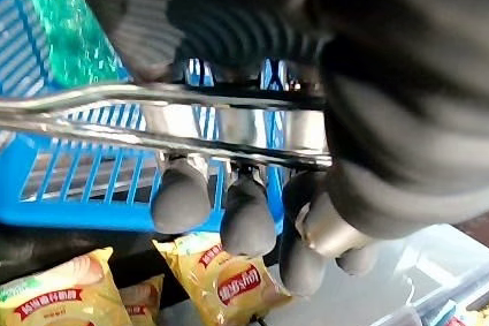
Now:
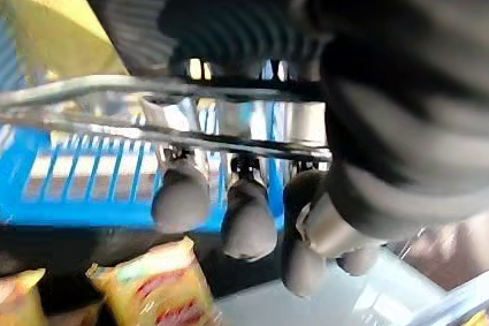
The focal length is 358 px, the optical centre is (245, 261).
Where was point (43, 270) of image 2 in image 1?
[109, 248]
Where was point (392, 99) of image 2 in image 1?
on the gripper
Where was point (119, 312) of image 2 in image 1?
[186, 281]
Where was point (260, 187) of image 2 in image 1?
on the gripper
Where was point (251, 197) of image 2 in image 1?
on the gripper
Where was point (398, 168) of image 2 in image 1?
on the gripper
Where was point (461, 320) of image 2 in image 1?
out of view
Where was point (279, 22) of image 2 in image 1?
on the gripper
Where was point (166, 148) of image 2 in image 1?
on the gripper
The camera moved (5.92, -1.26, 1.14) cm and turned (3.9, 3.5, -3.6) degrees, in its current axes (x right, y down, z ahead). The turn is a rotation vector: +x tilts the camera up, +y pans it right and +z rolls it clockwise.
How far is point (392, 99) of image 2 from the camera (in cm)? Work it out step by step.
Match in image 1: it moves with the camera, so can't triangulate
Depth ≈ 5.4 cm
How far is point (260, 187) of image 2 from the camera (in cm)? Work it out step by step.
Match in image 1: it moves with the camera, so can't triangulate
Depth ≈ 13.2 cm
